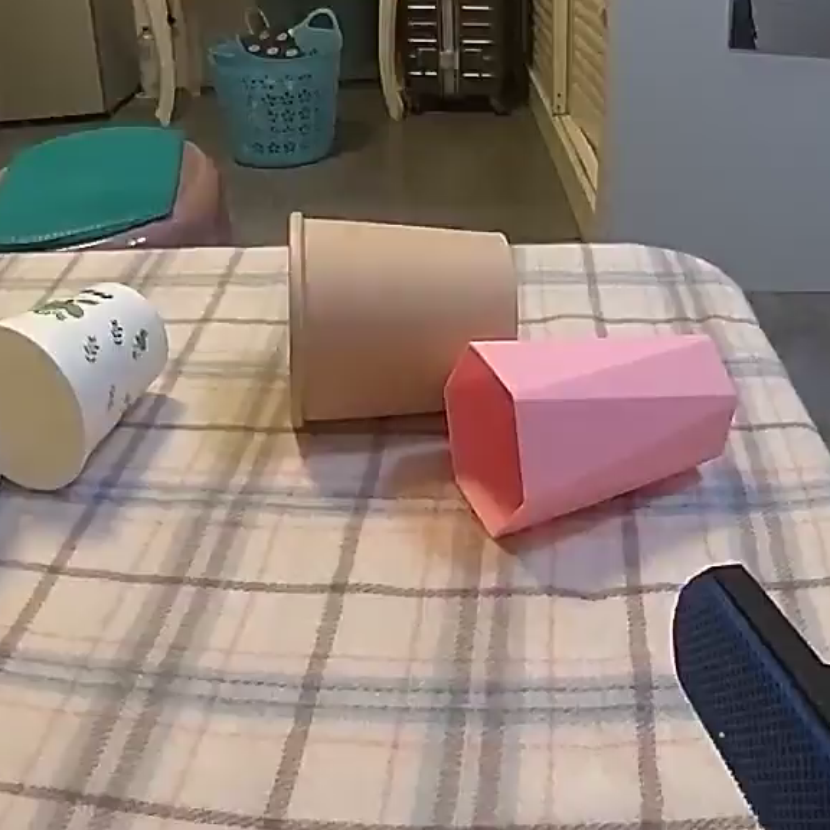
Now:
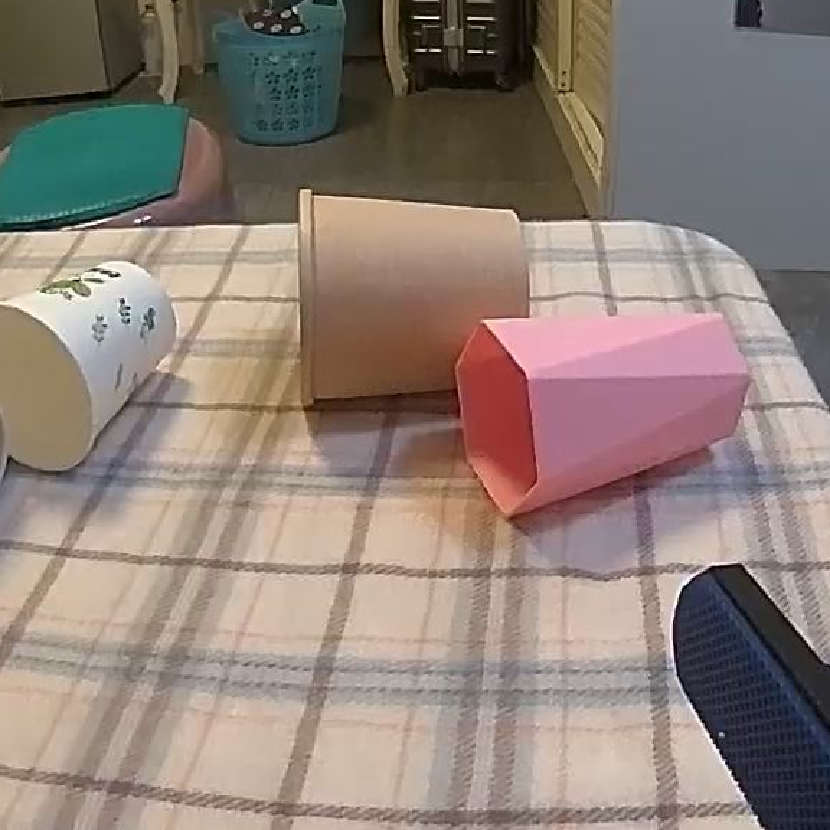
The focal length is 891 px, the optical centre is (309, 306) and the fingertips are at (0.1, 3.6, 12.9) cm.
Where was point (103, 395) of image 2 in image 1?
[95, 415]
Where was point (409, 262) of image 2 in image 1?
[399, 285]
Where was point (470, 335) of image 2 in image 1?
[458, 357]
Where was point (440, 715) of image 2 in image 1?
[426, 732]
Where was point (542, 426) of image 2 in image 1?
[529, 447]
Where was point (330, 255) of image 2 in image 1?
[321, 278]
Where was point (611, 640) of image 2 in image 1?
[597, 659]
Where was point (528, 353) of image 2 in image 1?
[515, 375]
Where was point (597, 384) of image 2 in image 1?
[584, 405]
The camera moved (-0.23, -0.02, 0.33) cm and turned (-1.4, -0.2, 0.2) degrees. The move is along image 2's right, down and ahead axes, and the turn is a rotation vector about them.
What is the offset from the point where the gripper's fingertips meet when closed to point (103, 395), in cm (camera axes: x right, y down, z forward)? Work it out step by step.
Same point in image 1: (95, 415)
Lens distortion: small
With the camera's turn undone = (95, 415) rotated by (1.4, 0.2, -0.2) degrees = (99, 394)
Disparity in x = 99 - 103 = -4 px, too small to triangulate
Depth by eye ≈ 32.8 cm
Right of the camera ≈ -7.8 cm
Down from the camera ≈ 3.3 cm
From the fingertips = (right, down, depth) - fingertips = (-7.8, 3.3, 32.8) - (0.1, 3.6, 12.9) = (-7.9, -0.3, 19.9) cm
Would closing now pinch that exact spot? no
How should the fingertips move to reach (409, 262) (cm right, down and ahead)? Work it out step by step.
Same point in image 1: (399, 285)
Lens distortion: small
With the camera's turn undone = (399, 285) rotated by (1.4, 0.2, -0.2) degrees = (402, 263)
Disparity in x = 402 - 409 = -7 px, too small to triangulate
Depth by eye ≈ 32.9 cm
Right of the camera = (x - centre x) · depth / focal length = (409 - 309) · 32.9 / 891 = 3.7 cm
Down from the camera = (y - centre y) · depth / focal length = (262 - 306) · 32.9 / 891 = -1.6 cm
From the fingertips = (right, down, depth) - fingertips = (3.7, -1.6, 32.9) - (0.1, 3.6, 12.9) = (3.6, -5.2, 20.0) cm
Would closing now pinch that exact spot? no
